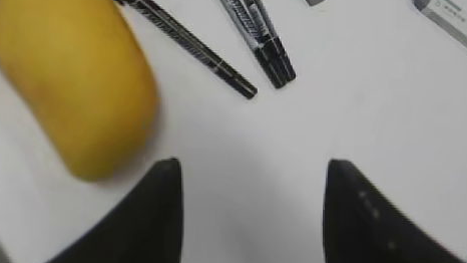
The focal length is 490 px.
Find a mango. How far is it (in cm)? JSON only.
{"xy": [72, 76], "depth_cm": 22.6}
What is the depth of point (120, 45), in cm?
23.9
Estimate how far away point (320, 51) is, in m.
0.318
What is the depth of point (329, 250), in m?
0.114
